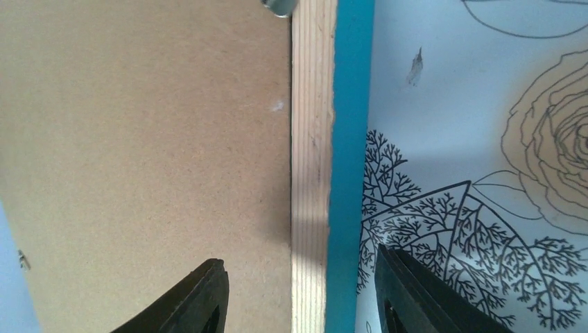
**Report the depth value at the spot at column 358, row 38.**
0.085 m

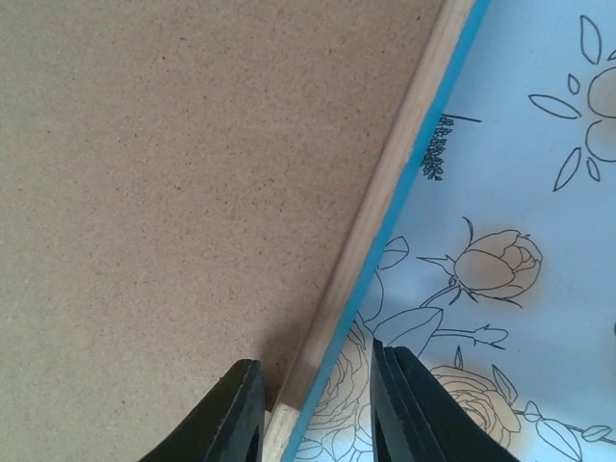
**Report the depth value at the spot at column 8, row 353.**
0.145 m

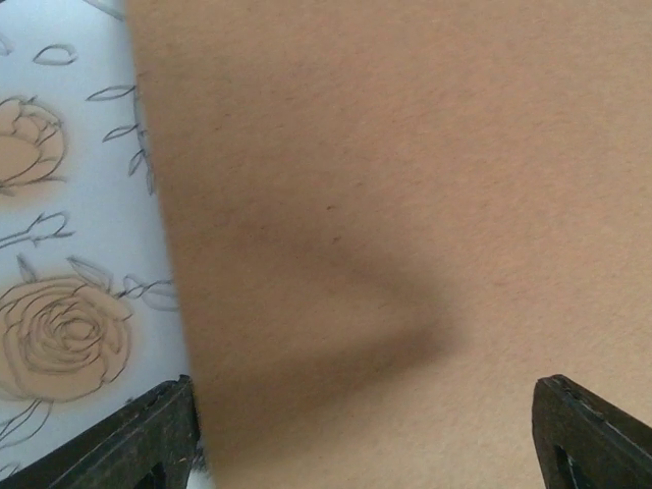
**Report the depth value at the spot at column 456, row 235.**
0.115 m

